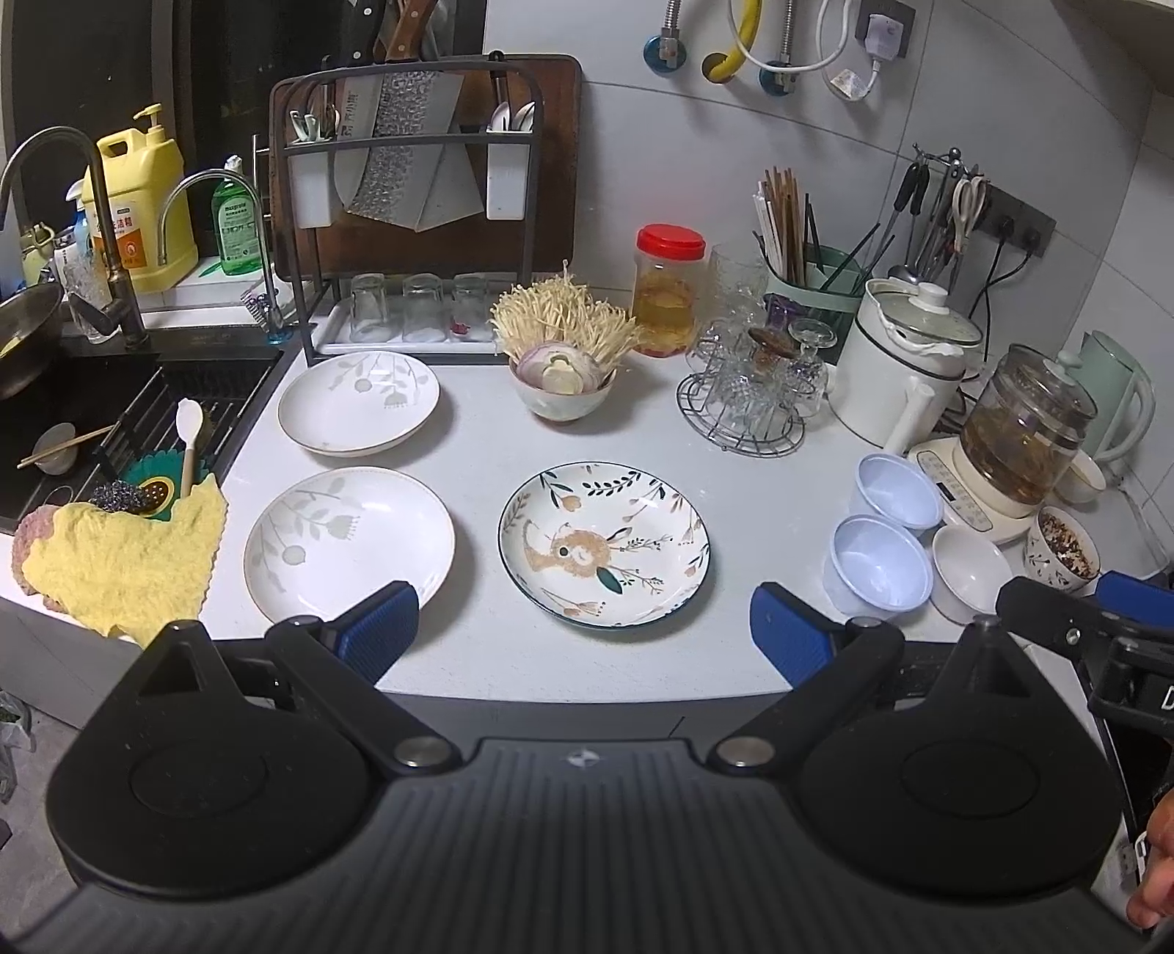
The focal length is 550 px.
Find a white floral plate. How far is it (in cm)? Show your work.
Position in the image: (609, 548)
Opposite edges: (499, 545), (709, 545)
Apparent size = 709 - 499 = 210 px
Physical size ≈ 18.4 cm
Distance = focal length * physical size / apparent size = 550 * 18.4 / 210 = 48.2 cm
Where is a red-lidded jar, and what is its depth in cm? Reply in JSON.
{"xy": [670, 253], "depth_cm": 67.7}
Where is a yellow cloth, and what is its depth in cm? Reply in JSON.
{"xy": [128, 574], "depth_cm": 38.1}
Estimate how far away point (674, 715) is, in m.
0.385
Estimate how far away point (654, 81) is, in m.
0.594
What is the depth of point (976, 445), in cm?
56.7
